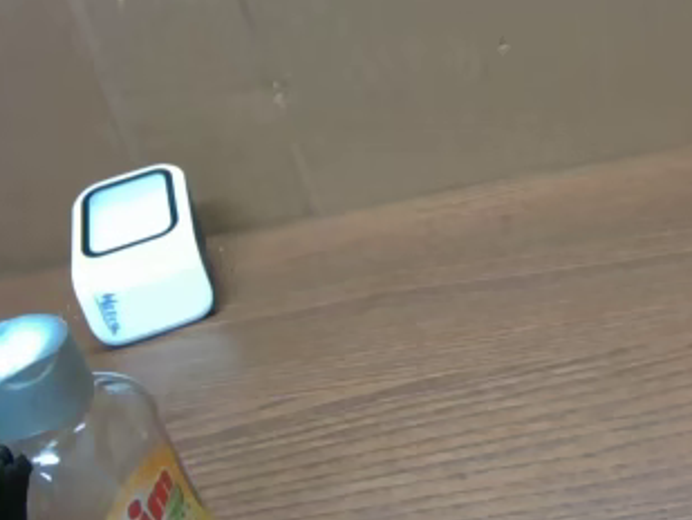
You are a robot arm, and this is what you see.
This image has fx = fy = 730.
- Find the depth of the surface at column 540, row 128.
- About 59.1 centimetres
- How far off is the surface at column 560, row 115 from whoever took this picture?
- About 58.3 centimetres
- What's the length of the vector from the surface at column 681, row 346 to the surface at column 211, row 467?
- About 25.9 centimetres
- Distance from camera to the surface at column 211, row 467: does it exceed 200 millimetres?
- Yes
